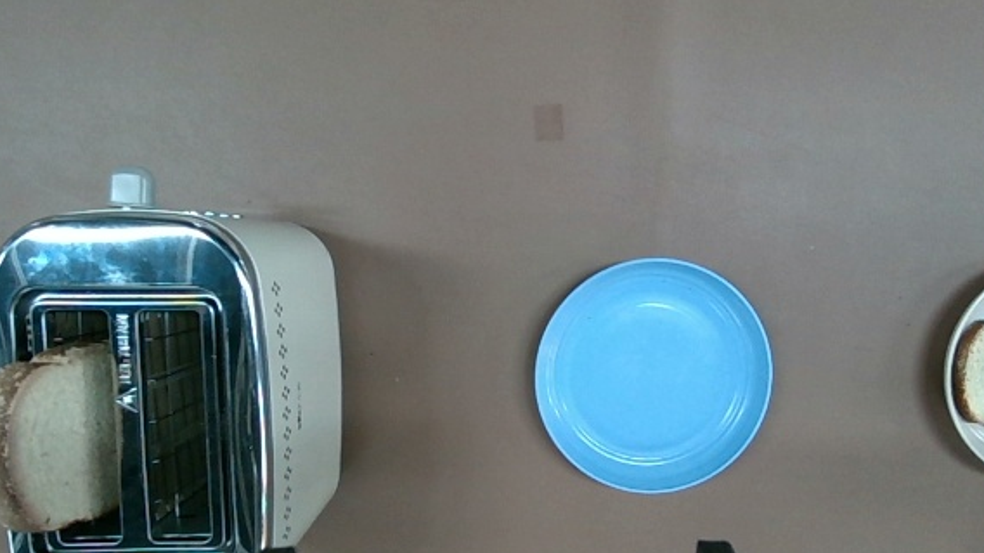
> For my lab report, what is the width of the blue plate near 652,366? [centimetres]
19.8 cm
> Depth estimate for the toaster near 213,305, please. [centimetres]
38.2 cm
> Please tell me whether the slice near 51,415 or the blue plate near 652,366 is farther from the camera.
the blue plate
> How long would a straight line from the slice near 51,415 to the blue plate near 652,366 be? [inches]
16.4 in
